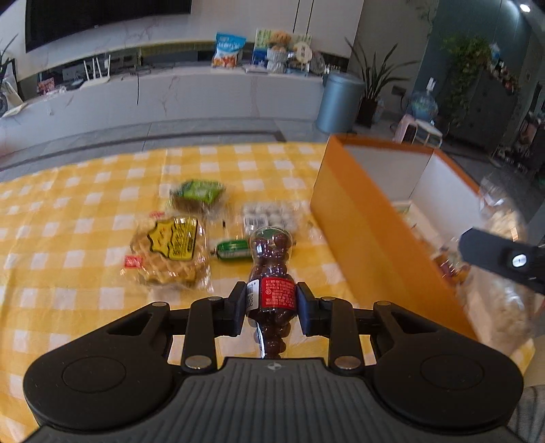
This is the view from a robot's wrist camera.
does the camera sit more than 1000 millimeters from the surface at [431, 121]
yes
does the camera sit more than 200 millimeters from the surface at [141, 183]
yes
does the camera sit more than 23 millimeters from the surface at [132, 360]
yes
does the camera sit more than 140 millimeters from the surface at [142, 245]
yes
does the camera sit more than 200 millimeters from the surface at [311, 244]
yes
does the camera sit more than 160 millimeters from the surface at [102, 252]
yes
